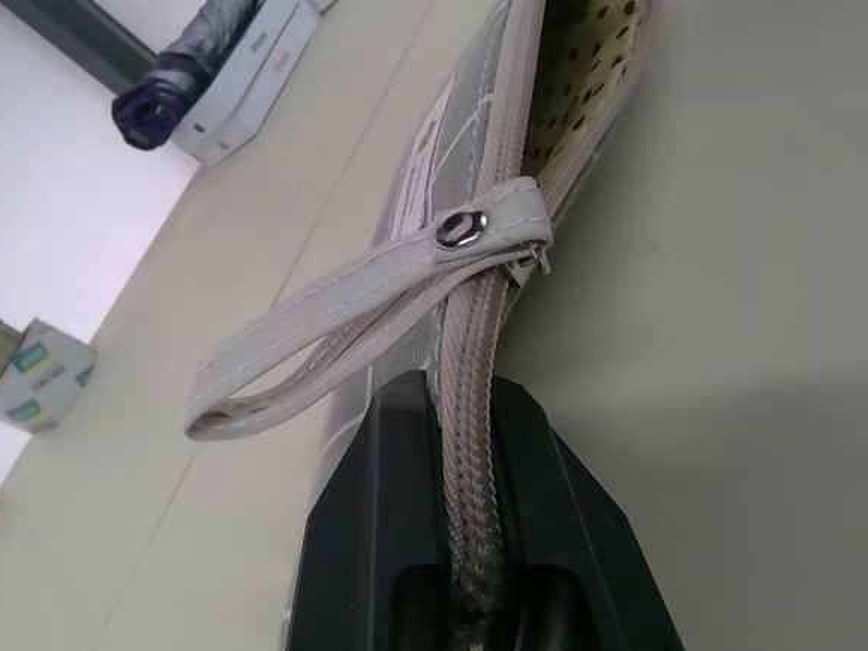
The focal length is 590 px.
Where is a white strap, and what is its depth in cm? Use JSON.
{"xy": [369, 302], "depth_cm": 8.5}
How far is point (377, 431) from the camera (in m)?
0.072
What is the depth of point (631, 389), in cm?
13.5
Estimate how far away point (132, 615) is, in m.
0.267
